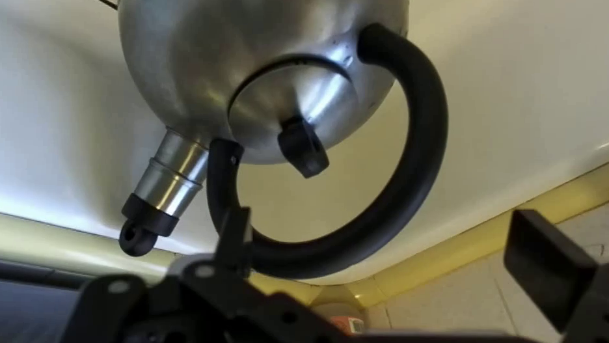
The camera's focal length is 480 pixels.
Give me the range from the camera to the black knob at (302, 148).
A) 25.3 cm B) 14.6 cm
A)
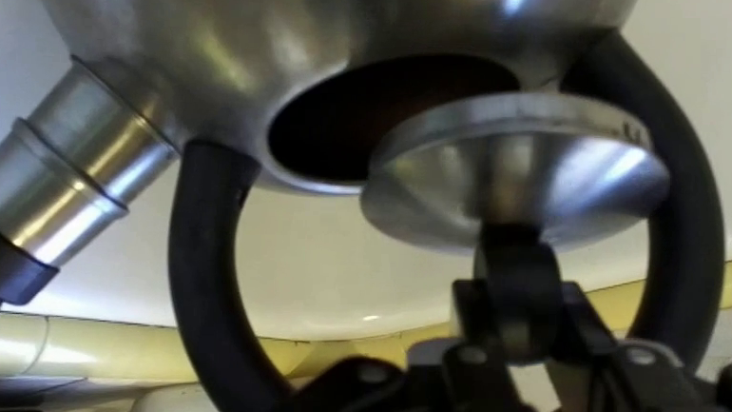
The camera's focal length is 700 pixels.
Give me the range from the camera to the surface at (604, 393).
A) 12.0 cm B) 22.3 cm
A)
